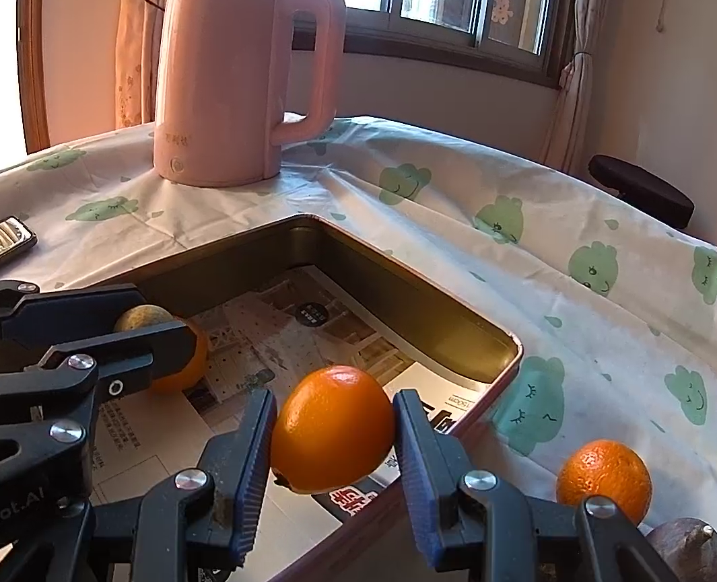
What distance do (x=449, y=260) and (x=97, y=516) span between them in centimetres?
26.7

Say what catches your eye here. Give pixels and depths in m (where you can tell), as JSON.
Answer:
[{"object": "small orange", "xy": [181, 381]}, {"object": "tablecloth", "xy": [629, 315], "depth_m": 0.279}]

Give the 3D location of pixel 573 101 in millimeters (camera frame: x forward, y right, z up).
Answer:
(1823, 1159, 1003)

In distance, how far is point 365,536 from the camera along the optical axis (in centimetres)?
11.4

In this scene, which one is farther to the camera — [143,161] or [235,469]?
[143,161]

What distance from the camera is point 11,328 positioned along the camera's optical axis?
98 millimetres

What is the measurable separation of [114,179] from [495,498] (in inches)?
17.01

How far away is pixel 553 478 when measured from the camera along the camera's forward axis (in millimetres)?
163

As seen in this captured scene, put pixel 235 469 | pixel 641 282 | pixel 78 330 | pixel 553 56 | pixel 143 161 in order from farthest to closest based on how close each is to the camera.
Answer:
pixel 553 56, pixel 143 161, pixel 641 282, pixel 78 330, pixel 235 469

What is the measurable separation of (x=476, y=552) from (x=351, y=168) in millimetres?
373

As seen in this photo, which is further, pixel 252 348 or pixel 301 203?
pixel 301 203

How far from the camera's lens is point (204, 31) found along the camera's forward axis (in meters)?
0.290

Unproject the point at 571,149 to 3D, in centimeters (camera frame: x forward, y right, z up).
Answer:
(196.2, 117.7, 77.3)

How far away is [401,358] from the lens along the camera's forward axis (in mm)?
216

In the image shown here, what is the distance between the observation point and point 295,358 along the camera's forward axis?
20.6cm

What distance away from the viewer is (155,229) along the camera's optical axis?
0.951 ft

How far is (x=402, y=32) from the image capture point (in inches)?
49.96

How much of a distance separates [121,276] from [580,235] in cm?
33.6
